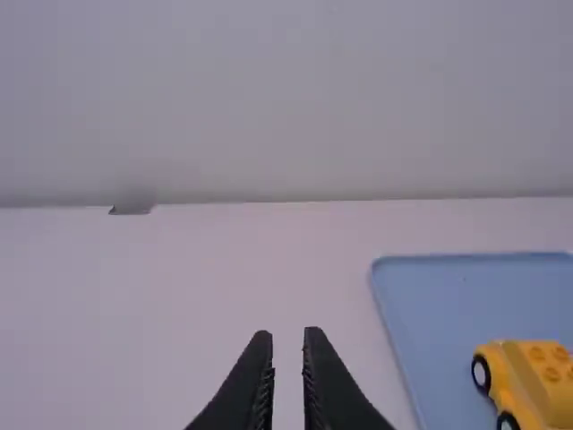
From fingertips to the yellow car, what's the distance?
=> about 23.4 centimetres
